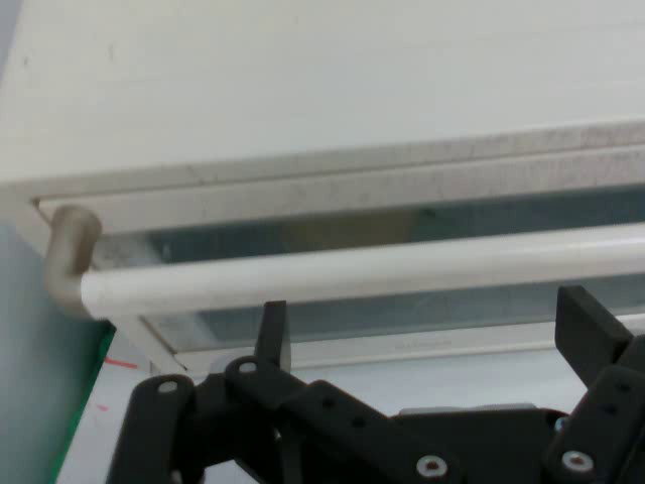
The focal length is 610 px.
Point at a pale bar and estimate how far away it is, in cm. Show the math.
Position in the image: (383, 270)
Edge pixels: (360, 248), (365, 296)
Apparent span = √((365 - 360)² + (296 - 248)²) = 48 px
Physical span ≈ 2.2 cm
Depth = focal length · physical span / apparent span = 610 · 2.2 / 48 = 28.0 cm
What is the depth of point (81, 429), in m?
0.541
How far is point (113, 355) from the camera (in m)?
0.573
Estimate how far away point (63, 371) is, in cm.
66.6
